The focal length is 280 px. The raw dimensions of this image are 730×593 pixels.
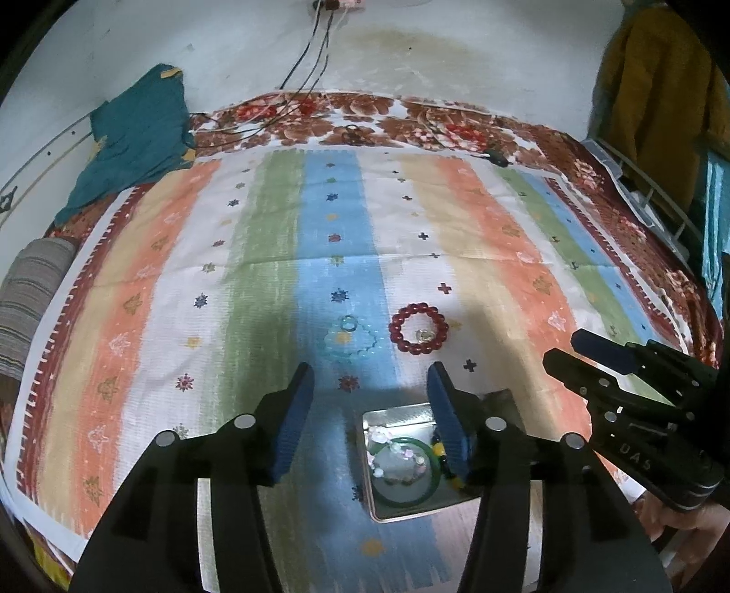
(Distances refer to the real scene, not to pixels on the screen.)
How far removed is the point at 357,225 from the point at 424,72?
2.475 feet

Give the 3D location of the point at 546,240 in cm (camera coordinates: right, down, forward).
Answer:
(37.2, -12.8, 49.7)

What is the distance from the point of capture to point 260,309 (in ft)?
1.078

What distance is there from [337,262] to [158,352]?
0.901 feet

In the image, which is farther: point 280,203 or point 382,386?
point 280,203

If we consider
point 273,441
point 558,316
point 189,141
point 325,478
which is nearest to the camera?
point 273,441

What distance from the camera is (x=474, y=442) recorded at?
0.070m

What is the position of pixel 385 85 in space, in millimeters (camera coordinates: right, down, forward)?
(52, -742, 757)

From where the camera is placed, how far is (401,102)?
0.761 metres

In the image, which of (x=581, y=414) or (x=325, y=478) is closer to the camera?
(x=325, y=478)

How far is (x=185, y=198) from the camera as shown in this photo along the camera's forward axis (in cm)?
46.4

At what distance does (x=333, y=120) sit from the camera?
2.365ft

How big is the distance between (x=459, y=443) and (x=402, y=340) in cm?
24.9

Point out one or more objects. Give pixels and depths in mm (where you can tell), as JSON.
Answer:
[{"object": "green bangle", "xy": [404, 470]}, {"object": "striped bedspread", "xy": [283, 256], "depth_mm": 390}]

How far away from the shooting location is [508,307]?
0.371 metres

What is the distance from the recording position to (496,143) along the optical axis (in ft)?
2.466

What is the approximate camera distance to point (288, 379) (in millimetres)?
279

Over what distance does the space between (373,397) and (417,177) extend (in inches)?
19.09
